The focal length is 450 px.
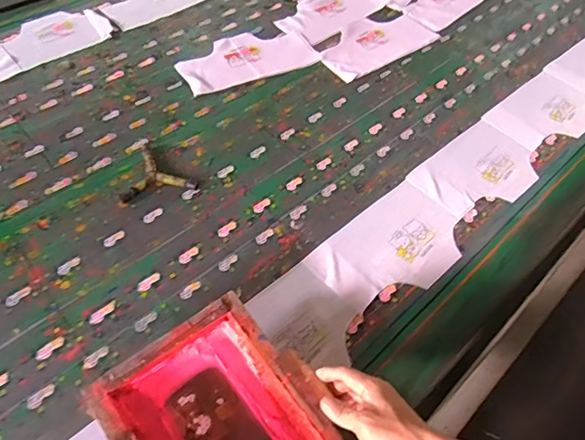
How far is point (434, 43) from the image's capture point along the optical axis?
3.564 ft

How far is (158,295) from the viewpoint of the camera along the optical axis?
665mm

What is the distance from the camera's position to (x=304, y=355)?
625 millimetres

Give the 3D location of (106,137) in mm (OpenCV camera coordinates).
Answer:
(-351, -155, 839)

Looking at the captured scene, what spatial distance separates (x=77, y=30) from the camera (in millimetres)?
1031

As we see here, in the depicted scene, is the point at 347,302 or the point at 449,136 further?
the point at 449,136

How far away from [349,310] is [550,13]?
106.0 centimetres

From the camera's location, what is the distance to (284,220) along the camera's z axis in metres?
0.757

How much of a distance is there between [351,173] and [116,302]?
45.5 centimetres

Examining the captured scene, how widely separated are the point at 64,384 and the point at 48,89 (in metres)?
0.619

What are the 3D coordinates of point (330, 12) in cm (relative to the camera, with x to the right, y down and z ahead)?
(9.7, -52.4, 113.1)

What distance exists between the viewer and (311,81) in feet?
3.210

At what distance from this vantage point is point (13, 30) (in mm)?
1022

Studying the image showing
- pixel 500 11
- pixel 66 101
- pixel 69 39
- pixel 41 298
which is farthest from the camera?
pixel 500 11

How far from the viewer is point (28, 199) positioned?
75.1cm

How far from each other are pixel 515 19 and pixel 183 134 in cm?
91.5

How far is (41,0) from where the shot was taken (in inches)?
42.81

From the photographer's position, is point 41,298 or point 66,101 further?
point 66,101

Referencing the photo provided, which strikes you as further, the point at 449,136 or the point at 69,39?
the point at 69,39

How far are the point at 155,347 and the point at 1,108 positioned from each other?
650mm

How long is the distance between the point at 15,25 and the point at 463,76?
1046 millimetres

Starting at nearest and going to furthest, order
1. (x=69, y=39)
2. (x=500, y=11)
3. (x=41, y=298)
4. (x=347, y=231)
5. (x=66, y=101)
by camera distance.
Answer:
(x=41, y=298), (x=347, y=231), (x=66, y=101), (x=69, y=39), (x=500, y=11)

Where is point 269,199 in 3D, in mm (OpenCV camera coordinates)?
(-41, -36, 781)
